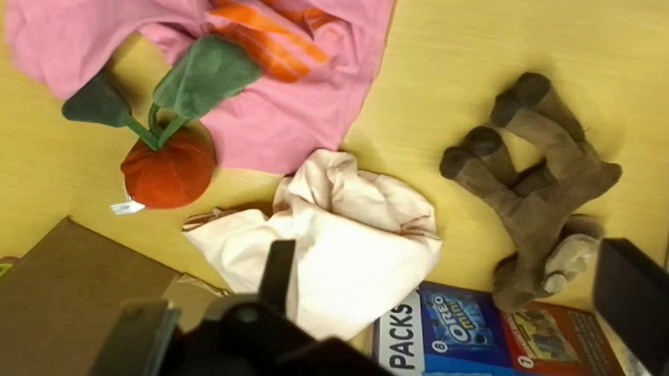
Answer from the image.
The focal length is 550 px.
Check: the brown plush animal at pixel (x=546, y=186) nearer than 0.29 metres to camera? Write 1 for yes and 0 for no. 0
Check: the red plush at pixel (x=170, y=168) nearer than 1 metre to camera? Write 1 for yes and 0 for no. 1
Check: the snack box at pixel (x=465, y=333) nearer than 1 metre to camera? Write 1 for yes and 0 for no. 1
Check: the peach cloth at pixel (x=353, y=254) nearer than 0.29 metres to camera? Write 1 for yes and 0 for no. 0
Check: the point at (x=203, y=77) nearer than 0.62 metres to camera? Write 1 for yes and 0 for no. 1
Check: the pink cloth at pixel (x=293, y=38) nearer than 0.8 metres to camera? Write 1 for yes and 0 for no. 1
